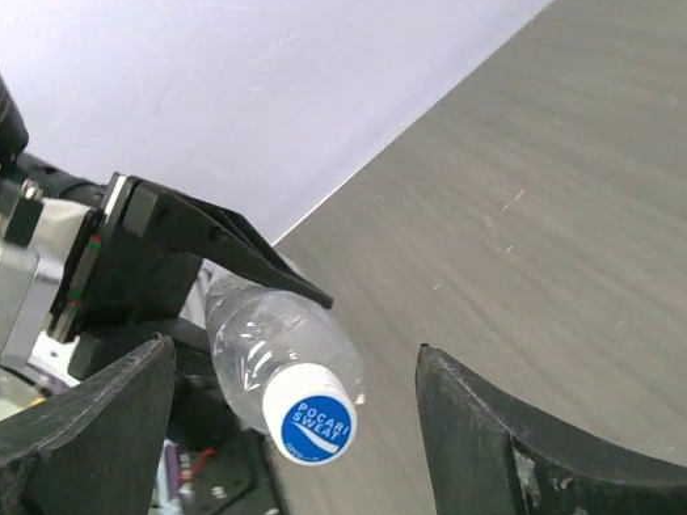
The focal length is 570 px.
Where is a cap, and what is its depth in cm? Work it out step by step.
Location: (306, 404)
Edges: (284, 368), (332, 460)
Size in the image = sqrt((332 - 284)^2 + (460 - 368)^2) = 104 px
True size: about 3.6 cm
Depth = focal length * true size / size in the image = 570 * 3.6 / 104 = 19.7 cm
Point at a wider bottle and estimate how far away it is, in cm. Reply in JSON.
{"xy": [286, 362], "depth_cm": 22.2}
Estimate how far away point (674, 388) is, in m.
0.35
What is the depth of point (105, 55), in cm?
66.7
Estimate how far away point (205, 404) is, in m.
0.57
